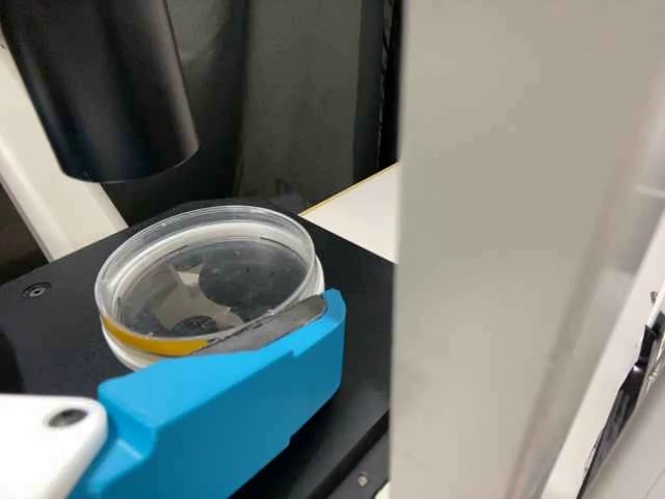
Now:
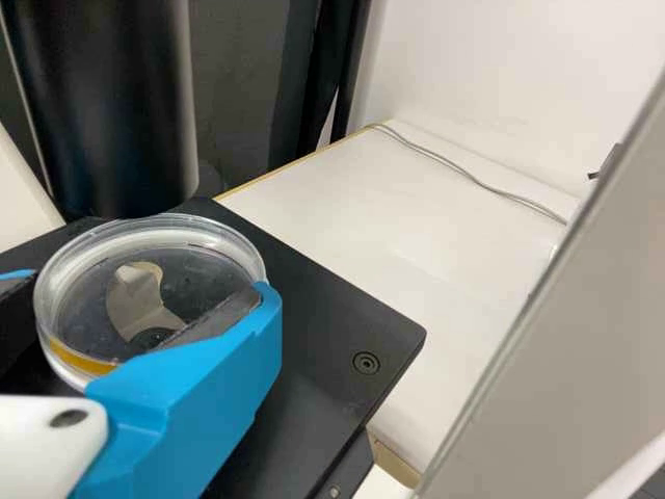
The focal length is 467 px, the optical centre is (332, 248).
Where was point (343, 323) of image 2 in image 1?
[381, 306]
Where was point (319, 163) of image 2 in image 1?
[399, 173]
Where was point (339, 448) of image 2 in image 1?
[365, 432]
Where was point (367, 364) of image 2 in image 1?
hidden
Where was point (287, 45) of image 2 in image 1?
[358, 66]
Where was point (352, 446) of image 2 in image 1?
[386, 432]
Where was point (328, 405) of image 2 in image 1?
[357, 388]
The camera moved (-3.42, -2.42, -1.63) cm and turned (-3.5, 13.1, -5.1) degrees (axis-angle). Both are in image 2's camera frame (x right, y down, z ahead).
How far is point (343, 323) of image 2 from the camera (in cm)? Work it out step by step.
Same point in image 1: (381, 306)
Lens distortion: small
Corrected for the turn = (381, 306) rotated by (3.5, -13.1, 5.1) degrees = (270, 277)
Shift in x = 270 - 343 = -73 px
Pixels from centre = 270 - 332 = -62 px
Depth = (focal length * move right - pixels from centre * move ahead) / shift = (467 * (-3.42) - (-62) * (-1.63)) / (-73) = (-1597.14 - 101.06) / (-73) = -1698.2 / (-73) = 23.3 cm
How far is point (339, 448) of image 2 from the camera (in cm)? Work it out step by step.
Same point in image 1: (365, 432)
Lens distortion: small
Corrected for the turn = (365, 432) rotated by (3.5, -13.1, 5.1) degrees = (243, 399)
Shift in x = 243 - 339 = -96 px
Pixels from centre = 243 - 332 = -89 px
Depth = (focal length * move right - pixels from centre * move ahead) / shift = (467 * (-3.42) - (-89) * (-1.63)) / (-96) = (-1597.14 - 145.07) / (-96) = -1742.21 / (-96) = 18.1 cm
